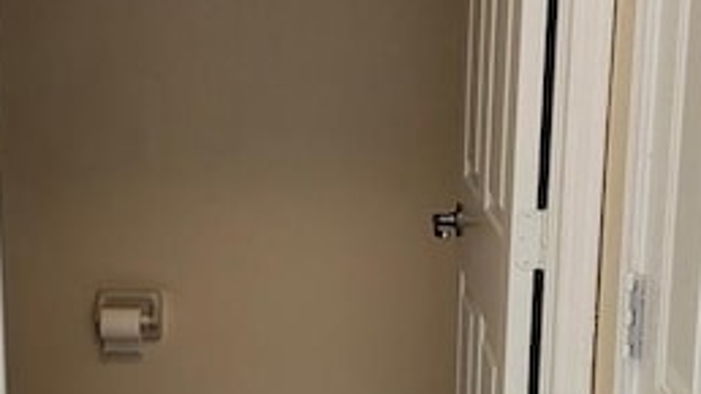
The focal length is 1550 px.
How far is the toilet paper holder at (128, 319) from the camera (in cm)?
390.4
